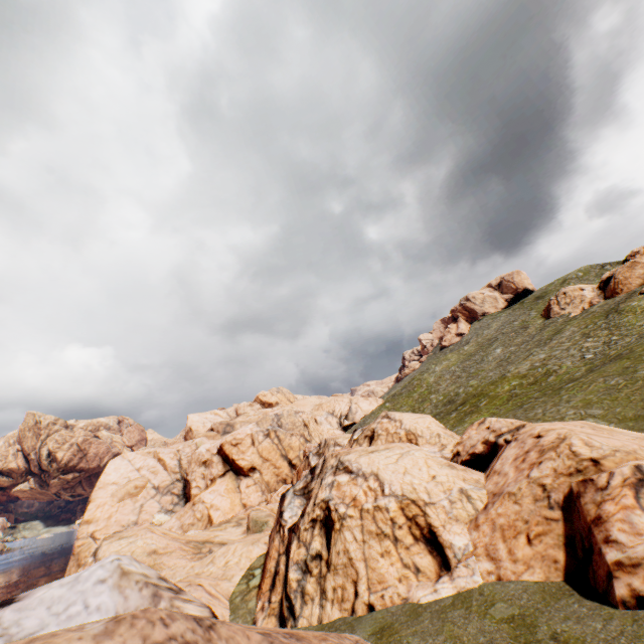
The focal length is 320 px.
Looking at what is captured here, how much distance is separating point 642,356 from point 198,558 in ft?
139

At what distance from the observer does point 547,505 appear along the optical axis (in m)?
10.8

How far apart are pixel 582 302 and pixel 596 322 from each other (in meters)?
18.2

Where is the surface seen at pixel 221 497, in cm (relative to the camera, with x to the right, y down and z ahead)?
(-1801, 3159, 5794)

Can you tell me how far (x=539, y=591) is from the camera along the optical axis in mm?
9375

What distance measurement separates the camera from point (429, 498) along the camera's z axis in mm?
14414

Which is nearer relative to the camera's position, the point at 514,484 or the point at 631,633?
the point at 631,633

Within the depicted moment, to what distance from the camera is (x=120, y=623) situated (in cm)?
446

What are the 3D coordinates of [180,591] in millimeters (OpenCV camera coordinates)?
(-3454, 6576, 7867)

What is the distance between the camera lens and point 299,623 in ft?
46.3

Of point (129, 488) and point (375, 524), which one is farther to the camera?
point (129, 488)

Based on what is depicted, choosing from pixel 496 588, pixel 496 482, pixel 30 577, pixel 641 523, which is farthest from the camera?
pixel 30 577

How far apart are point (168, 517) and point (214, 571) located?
2099 inches

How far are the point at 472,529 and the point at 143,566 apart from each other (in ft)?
37.4

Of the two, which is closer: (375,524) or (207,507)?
(375,524)

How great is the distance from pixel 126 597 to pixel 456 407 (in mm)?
53158

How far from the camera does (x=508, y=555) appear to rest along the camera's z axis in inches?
427

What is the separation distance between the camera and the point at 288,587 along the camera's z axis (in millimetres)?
15000

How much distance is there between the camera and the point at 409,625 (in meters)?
10.4

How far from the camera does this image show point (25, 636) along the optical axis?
5.75 meters

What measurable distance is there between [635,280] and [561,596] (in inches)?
2784

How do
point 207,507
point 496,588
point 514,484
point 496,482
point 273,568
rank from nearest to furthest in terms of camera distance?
point 496,588
point 514,484
point 496,482
point 273,568
point 207,507

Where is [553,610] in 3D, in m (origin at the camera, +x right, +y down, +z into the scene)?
(6.12, 7.61, 8.50)
